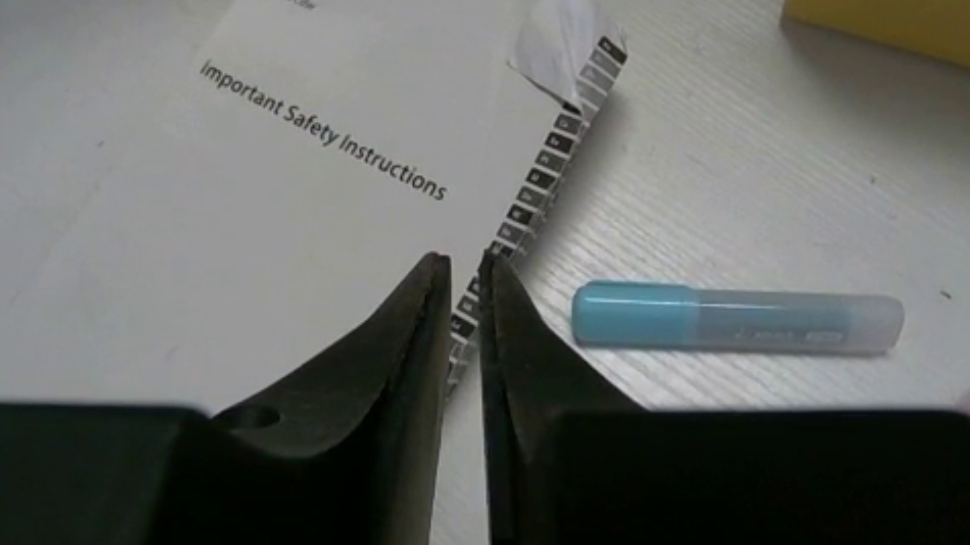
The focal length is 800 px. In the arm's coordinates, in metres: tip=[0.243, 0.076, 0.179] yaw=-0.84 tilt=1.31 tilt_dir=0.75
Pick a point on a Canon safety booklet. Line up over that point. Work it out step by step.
Canon safety booklet: pixel (315, 174)
Where the gripper would land: (519, 411)
Offset right in the picture ≈ -0.082 m
Offset up in the picture ≈ 0.093 m
Picture right, in the arm's axes = (cos(yaw), sin(yaw)) = (cos(-0.84), sin(-0.84)) = (0.667, -0.745)
Picture up, in the arm's axes = (-sin(yaw), cos(yaw)) = (0.745, 0.667)
Move = offset right * picture right + offset up * picture up = -0.082 * (0.667, -0.745) + 0.093 * (0.745, 0.667) = (0.015, 0.123) m
New position = tip + move = (0.243, 0.076) + (0.015, 0.123) = (0.258, 0.199) m
Length of the move = sqrt(0.015^2 + 0.123^2) = 0.124 m
Already lined up (within 0.02 m)? 0.124 >= 0.02, so no
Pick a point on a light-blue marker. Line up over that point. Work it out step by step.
Light-blue marker: pixel (732, 319)
Where the gripper would land: (519, 411)
Offset right in the picture ≈ 0.078 m
Offset up in the picture ≈ 0.029 m
Picture right, in the arm's axes = (cos(yaw), sin(yaw)) = (cos(-0.84), sin(-0.84)) = (0.667, -0.745)
Picture up, in the arm's axes = (-sin(yaw), cos(yaw)) = (0.745, 0.667)
Move = offset right * picture right + offset up * picture up = 0.078 * (0.667, -0.745) + 0.029 * (0.745, 0.667) = (0.074, -0.039) m
New position = tip + move = (0.243, 0.076) + (0.074, -0.039) = (0.317, 0.037) m
Length of the move = sqrt(0.074^2 + (-0.039)^2) = 0.084 m
Already lined up (within 0.02 m)? 0.084 >= 0.02, so no
